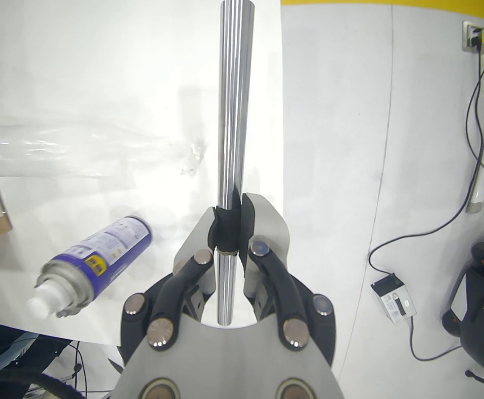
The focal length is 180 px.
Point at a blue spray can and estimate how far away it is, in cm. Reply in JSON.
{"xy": [74, 277], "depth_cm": 12.4}
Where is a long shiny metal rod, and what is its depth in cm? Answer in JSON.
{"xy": [236, 13], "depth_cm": 7.1}
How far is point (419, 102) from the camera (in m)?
0.649
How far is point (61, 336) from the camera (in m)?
0.298
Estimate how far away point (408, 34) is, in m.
0.590
